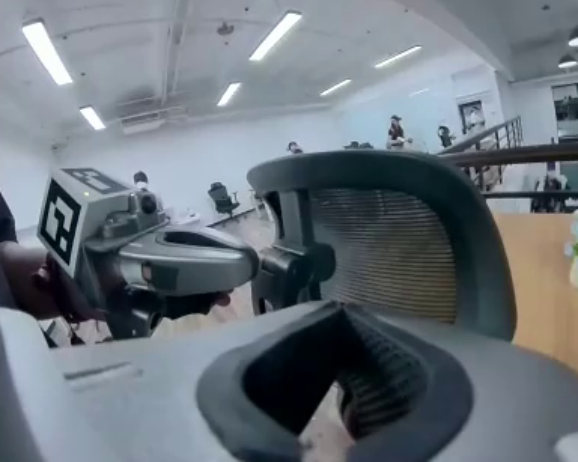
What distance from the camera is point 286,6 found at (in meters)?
2.601

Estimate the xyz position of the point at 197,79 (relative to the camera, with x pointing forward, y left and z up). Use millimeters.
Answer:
(4574, 2289, 3383)

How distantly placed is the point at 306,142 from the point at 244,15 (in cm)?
370.6

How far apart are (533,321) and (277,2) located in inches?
169.42

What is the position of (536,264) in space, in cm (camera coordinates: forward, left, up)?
(43.5, -71.4, -13.9)

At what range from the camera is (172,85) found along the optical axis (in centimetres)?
412.1

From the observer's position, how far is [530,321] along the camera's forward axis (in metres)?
0.329

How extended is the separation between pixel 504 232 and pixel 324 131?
5.982 meters

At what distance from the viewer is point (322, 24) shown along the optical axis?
318.4 cm

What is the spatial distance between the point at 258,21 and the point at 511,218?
4358 millimetres

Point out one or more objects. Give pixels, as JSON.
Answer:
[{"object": "backrest", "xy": [395, 244]}]

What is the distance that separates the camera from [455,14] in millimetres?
1174

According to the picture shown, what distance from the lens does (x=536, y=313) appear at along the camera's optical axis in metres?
0.330

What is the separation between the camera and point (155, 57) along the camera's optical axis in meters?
3.076

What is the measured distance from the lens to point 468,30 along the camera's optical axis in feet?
4.487
